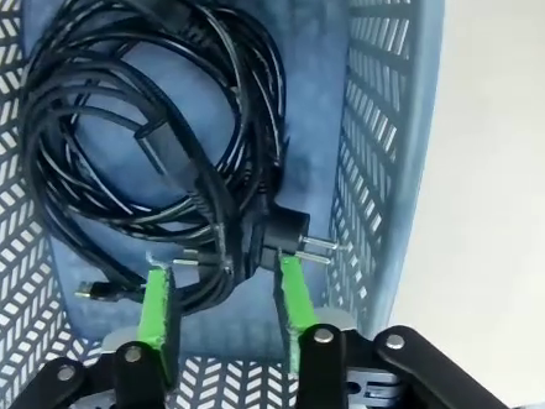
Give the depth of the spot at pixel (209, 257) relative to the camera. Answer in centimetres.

26.7 cm

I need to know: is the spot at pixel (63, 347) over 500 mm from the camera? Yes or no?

no

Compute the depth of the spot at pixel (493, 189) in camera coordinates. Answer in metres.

0.281 m

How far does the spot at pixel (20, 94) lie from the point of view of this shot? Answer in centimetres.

24.2 cm

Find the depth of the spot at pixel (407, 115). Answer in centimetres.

14.1 cm

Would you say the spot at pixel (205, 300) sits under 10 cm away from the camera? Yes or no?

no

